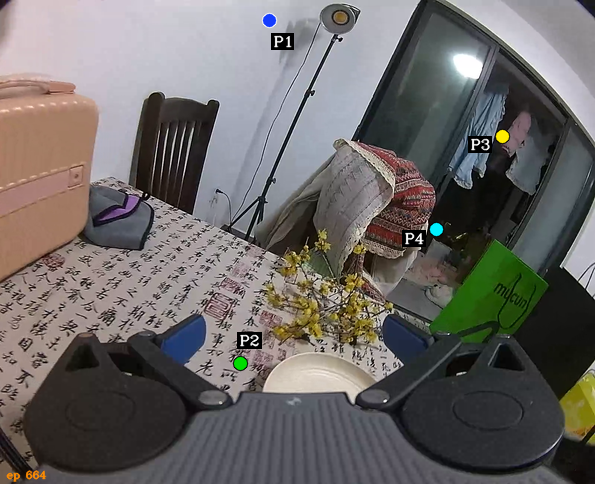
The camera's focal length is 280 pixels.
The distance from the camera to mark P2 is 33.5 centimetres.
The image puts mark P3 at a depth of 193.1 centimetres.
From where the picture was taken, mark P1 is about 93.3 centimetres away.
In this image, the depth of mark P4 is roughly 324.1 centimetres.
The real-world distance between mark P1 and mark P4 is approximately 310.7 centimetres.
